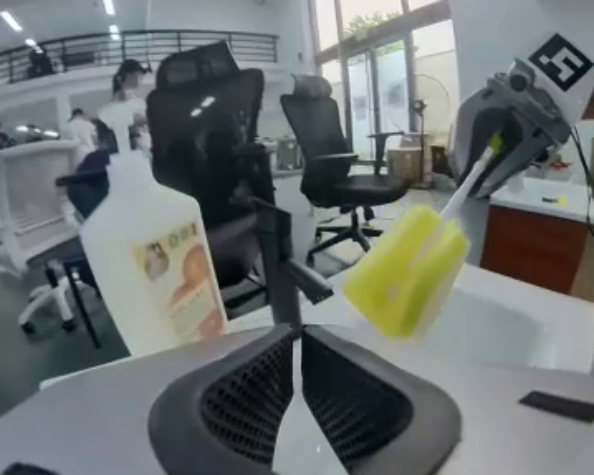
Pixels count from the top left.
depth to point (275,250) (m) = 0.30
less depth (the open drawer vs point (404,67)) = No open drawer visible.
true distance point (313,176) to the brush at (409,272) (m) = 1.30
